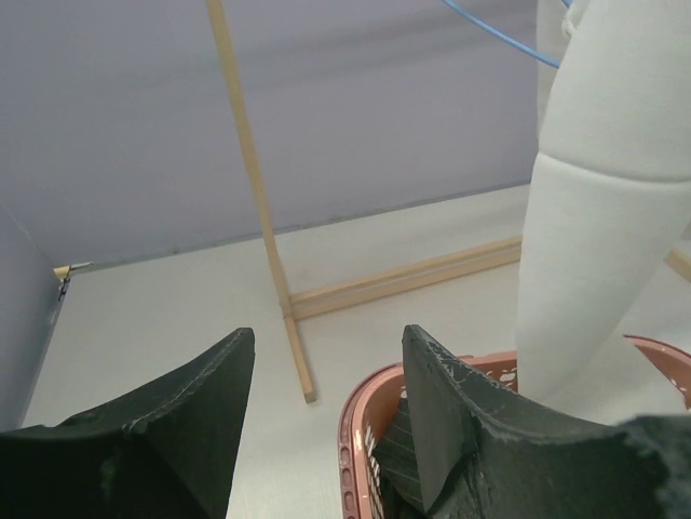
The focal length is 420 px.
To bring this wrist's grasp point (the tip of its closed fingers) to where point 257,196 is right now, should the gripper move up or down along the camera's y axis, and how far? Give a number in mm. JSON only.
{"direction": "up", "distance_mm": 97}

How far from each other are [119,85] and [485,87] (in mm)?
571

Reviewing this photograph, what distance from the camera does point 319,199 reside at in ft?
2.530

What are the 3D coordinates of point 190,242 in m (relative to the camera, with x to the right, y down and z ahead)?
(-0.291, -0.037, 0.761)

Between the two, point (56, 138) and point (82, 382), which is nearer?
point (82, 382)

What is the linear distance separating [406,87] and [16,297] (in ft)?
2.220

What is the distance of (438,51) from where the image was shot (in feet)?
2.156

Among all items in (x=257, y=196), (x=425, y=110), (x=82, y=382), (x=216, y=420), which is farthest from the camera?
(x=425, y=110)

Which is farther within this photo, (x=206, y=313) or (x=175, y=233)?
(x=175, y=233)

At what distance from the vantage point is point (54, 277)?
0.711 m

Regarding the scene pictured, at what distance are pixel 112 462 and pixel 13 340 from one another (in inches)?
27.19

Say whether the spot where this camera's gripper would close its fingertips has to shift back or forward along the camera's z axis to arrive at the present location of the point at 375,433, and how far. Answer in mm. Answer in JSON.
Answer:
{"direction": "forward", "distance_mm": 195}

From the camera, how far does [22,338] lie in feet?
1.964

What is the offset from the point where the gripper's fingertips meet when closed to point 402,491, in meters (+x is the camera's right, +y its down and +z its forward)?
(0.047, 0.146, 0.164)

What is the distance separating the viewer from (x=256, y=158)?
429mm

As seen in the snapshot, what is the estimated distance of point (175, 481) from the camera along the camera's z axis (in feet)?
0.256

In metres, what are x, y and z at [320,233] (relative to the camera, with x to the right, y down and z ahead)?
(-0.054, -0.054, 0.747)

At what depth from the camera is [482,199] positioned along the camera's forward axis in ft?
2.606

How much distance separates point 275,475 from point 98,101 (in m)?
0.548

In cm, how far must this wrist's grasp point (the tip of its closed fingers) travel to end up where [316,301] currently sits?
45.0

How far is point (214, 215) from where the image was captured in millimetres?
740

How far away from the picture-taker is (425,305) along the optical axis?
609 millimetres

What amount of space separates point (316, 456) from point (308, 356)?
5.25 inches

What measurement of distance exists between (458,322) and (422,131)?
0.349 metres

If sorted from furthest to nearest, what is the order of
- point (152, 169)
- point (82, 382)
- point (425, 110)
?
1. point (425, 110)
2. point (152, 169)
3. point (82, 382)

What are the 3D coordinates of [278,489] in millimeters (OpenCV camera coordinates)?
(-76, 237, 437)
